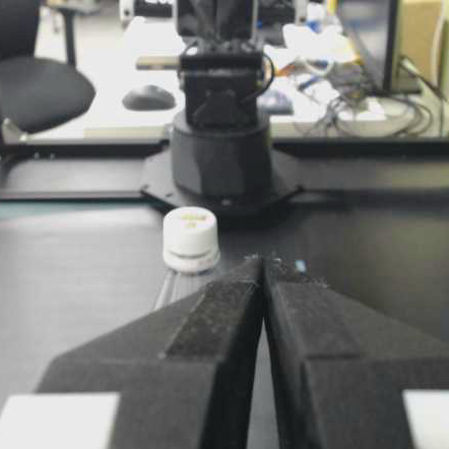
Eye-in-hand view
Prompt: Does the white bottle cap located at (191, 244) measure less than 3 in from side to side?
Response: Yep.

